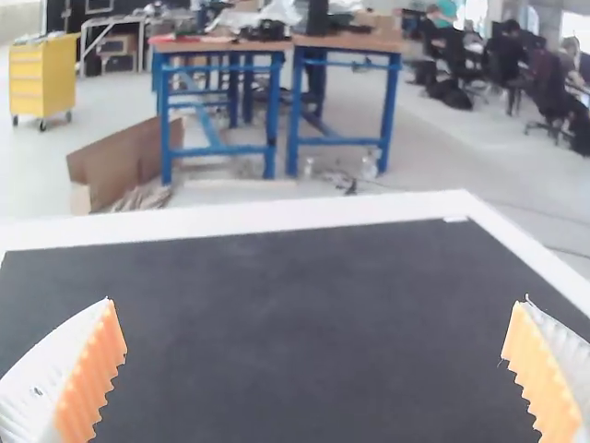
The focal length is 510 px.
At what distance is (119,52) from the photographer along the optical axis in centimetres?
658.8

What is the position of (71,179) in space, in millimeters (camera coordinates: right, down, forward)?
(-1368, -284, 2508)

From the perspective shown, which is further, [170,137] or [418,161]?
[418,161]

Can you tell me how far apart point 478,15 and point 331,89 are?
2.405 m

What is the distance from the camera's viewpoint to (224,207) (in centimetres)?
105.7

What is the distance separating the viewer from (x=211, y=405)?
1.811 feet

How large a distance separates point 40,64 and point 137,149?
2024 millimetres

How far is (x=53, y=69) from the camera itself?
3988mm

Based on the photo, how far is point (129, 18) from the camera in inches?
248.86

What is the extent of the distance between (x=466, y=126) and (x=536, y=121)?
99.0 cm

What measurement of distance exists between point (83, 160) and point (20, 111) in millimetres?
2449

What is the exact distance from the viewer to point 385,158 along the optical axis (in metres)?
3.347

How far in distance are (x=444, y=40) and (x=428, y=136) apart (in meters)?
2.332

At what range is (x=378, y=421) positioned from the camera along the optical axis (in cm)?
55.4

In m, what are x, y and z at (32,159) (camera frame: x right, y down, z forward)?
(-2.217, -0.555, 3.330)

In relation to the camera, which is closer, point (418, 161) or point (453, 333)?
point (453, 333)

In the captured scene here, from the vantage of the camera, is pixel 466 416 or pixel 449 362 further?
pixel 449 362

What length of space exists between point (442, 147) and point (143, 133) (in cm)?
258.0

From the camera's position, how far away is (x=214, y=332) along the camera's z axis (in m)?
0.678

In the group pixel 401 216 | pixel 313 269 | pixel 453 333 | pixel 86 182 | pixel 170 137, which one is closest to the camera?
pixel 453 333

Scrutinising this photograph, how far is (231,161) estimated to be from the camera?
3331 mm

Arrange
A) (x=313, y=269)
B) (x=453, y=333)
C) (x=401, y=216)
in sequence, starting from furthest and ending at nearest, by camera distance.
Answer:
(x=401, y=216) > (x=313, y=269) > (x=453, y=333)

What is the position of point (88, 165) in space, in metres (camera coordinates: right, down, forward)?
(-1.250, -0.355, 2.504)
